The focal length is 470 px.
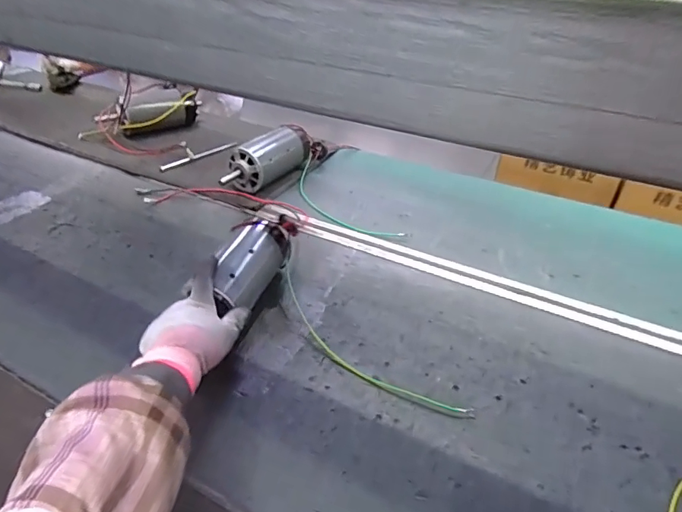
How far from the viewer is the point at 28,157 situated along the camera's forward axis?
89.9 centimetres

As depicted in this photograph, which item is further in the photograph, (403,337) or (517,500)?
(403,337)

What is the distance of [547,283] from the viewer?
26.05 inches

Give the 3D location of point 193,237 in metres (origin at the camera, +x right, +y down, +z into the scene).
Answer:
(-0.231, -0.029, 0.719)

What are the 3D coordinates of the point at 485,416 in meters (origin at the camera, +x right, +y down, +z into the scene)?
(0.148, 0.165, 0.492)

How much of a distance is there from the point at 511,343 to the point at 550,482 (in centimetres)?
16.7

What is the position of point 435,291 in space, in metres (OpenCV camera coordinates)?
(0.125, 0.047, 0.636)

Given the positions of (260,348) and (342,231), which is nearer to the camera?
(260,348)

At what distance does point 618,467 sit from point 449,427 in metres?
0.155

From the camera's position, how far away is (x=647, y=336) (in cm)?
58.0

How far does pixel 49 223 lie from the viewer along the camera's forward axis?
2.397 feet

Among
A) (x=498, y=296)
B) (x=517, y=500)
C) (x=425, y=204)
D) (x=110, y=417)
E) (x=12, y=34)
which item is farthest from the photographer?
(x=425, y=204)

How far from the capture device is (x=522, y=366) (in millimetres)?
545

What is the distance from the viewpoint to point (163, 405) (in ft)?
1.057

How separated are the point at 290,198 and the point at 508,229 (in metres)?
0.364

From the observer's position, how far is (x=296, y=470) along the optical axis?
0.427 metres

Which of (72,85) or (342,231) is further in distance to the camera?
(72,85)

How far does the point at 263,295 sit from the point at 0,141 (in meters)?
0.763

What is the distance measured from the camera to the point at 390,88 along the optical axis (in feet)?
0.442

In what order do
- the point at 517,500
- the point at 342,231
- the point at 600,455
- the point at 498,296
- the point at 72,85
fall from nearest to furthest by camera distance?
the point at 517,500
the point at 600,455
the point at 498,296
the point at 342,231
the point at 72,85

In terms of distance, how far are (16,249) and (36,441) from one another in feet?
1.684

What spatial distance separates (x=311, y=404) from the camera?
487mm

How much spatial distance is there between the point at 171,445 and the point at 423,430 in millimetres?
261
